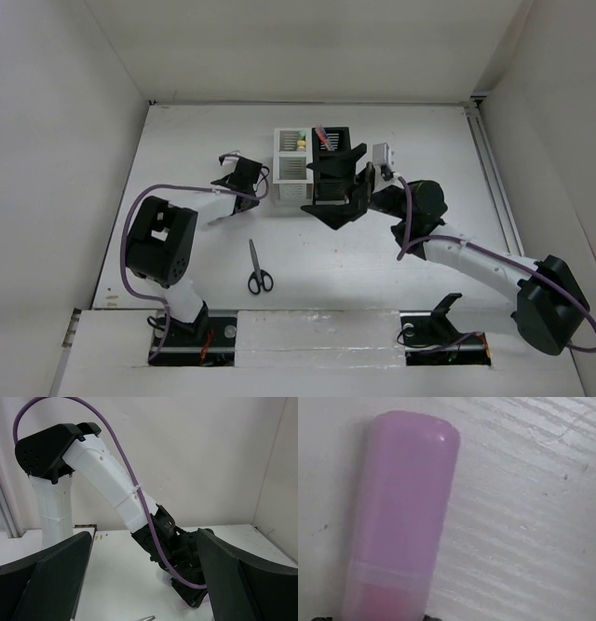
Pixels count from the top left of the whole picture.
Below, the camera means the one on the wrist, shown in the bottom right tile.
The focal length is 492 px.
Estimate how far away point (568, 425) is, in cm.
13.6
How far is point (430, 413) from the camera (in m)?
0.135
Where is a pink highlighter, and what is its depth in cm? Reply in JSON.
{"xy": [398, 517], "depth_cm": 12.9}
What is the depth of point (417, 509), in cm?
12.9
